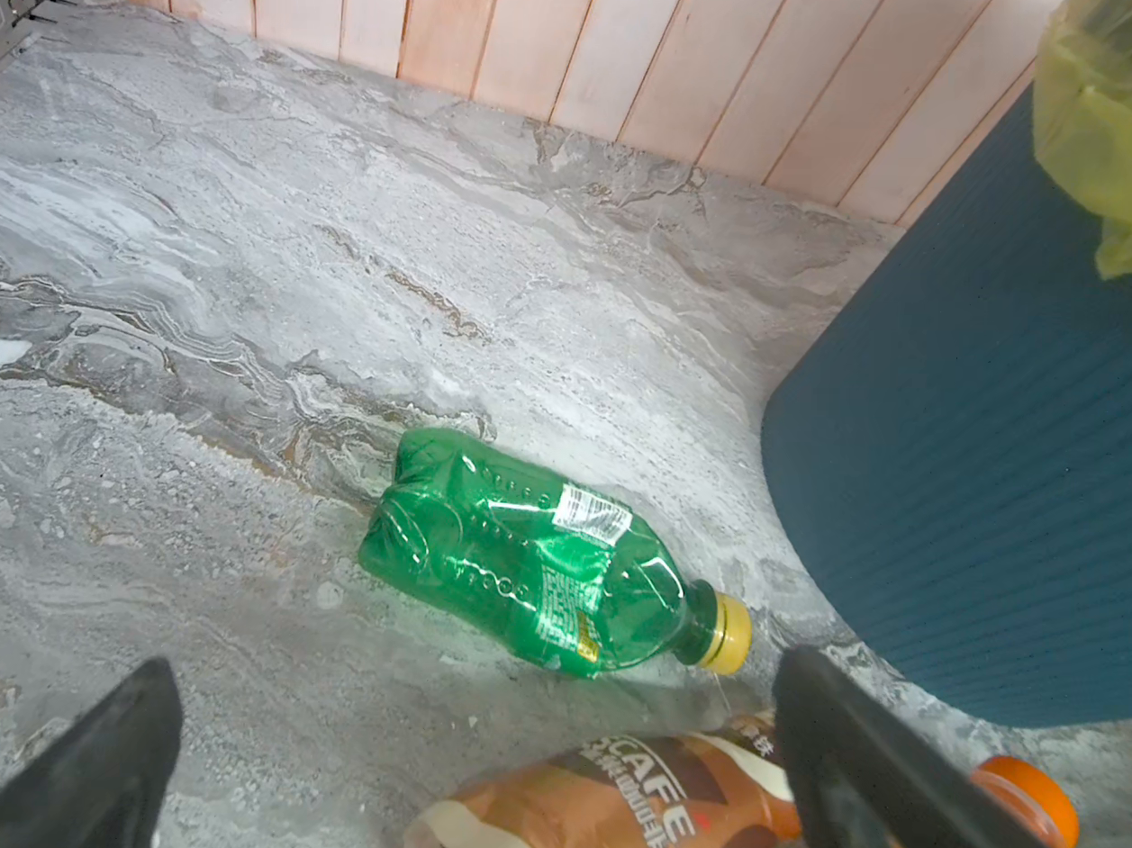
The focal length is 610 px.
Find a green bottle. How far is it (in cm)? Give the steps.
Position in the image: (537, 559)
Edge pixels: (381, 495), (742, 656)
Apparent span = √((742 − 381)² + (656 − 495)²) = 395 px
Actual span ≈ 15.7 cm
Depth = focal length × actual span / apparent span = 610 × 15.7 / 395 = 24.2 cm
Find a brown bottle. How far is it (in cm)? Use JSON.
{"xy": [613, 802], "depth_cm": 17.5}
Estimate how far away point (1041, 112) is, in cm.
20.2
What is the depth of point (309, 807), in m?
0.202
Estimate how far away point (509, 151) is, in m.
0.460
